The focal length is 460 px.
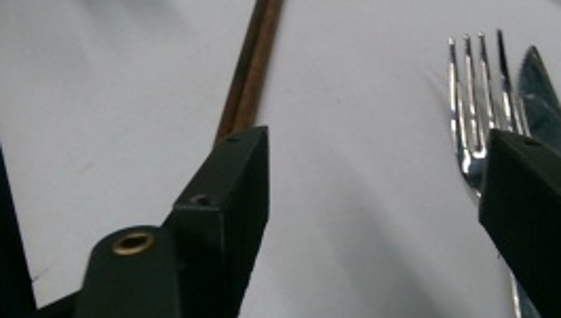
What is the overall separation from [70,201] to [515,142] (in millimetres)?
169

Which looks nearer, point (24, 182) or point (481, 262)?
point (481, 262)

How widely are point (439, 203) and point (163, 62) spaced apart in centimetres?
14.4

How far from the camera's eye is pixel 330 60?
7.68 inches

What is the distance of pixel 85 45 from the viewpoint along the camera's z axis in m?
0.244

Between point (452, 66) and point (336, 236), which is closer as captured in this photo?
point (336, 236)

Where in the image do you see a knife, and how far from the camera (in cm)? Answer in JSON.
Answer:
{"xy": [545, 112], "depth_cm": 15.1}

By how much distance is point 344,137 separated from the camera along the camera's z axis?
0.567 feet

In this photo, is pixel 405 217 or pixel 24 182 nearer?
pixel 405 217

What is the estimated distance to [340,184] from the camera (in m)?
0.163

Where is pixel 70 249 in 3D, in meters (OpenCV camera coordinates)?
(-0.077, 0.033, 0.181)

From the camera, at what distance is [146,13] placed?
24.5 centimetres

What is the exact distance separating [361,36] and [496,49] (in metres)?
0.057

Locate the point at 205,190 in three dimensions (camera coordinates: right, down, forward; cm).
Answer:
(-1.2, 0.5, 7.5)

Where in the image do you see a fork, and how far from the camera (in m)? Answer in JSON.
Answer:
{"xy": [481, 95], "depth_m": 0.165}

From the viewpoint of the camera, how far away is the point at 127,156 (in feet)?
0.646

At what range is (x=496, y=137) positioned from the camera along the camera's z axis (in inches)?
3.47

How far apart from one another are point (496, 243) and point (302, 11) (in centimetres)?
15.6

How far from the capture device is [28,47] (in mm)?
255
